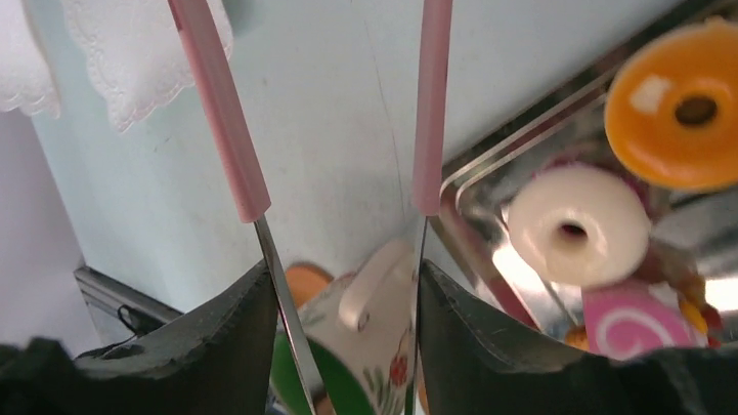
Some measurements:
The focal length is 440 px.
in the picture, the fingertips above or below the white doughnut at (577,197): below
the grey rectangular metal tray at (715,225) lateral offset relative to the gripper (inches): 7.3 to the right
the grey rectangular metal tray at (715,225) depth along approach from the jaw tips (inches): 2.0
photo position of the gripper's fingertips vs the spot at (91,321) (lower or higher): higher
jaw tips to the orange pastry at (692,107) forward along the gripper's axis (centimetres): 7.2
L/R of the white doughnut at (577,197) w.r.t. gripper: right
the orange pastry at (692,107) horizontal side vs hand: right
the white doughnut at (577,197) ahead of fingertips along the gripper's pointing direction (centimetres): 6.7
